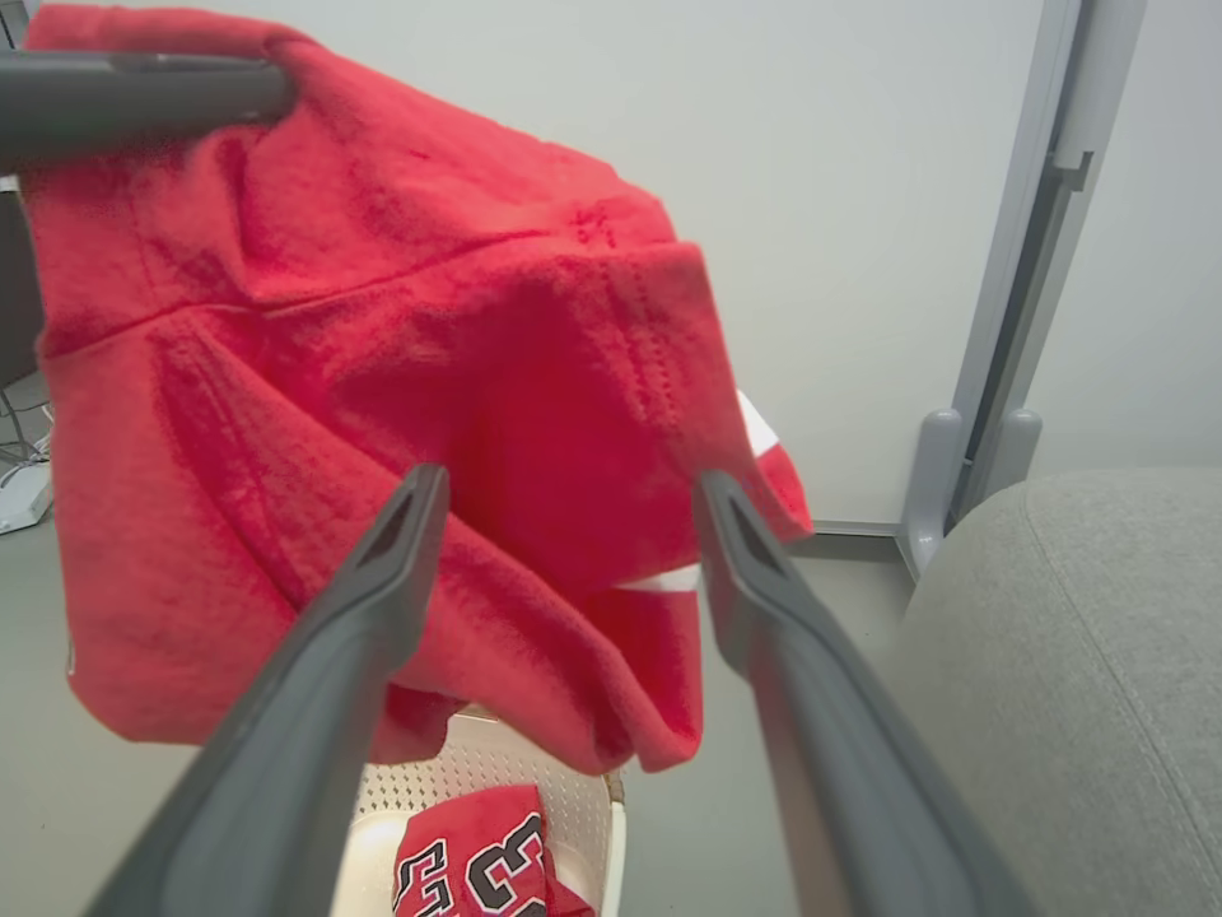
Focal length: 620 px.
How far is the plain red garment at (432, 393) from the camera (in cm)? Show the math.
Actual span: about 13.2 cm
Edge pixels: (43, 372), (743, 410)
Span in the image = sqrt((743 - 43)^2 + (410 - 372)^2) = 701 px
Depth = focal length * actual span / span in the image = 620 * 13.2 / 701 = 11.7 cm
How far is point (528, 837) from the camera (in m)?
0.48
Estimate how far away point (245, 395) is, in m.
0.12
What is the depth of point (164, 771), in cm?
63.8
